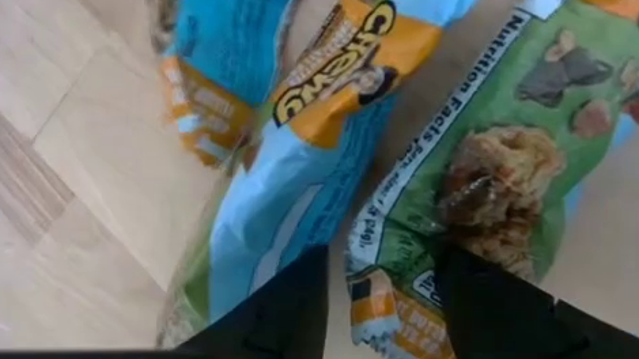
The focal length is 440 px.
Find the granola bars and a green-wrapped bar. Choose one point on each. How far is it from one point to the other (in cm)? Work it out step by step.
Granola bars: pixel (452, 172), depth ~ 9.0 cm
Green-wrapped bar: pixel (491, 172), depth ~ 8.7 cm
Offset across the image ~ 0.7 cm
Depth offset = 9.0 - 8.7 = 0.3 cm
Total distance = sqrt(offset across the image**2 + depth offset**2) = sqrt(0.7**2 + 0.3**2) = 0.8 cm
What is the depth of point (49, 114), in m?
0.126
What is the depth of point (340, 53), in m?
0.086
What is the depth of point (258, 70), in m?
0.112
